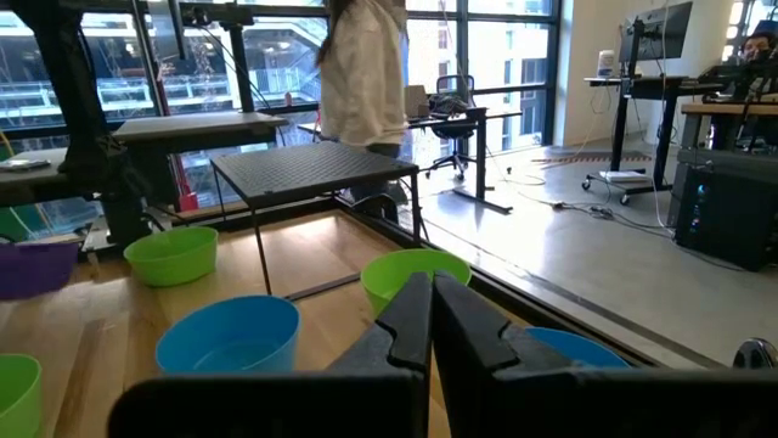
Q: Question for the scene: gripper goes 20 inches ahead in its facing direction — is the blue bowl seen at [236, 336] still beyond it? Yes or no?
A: No
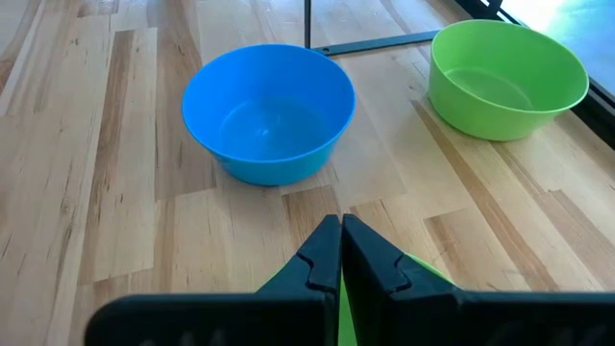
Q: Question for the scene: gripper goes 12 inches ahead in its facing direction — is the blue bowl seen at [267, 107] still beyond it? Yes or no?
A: No
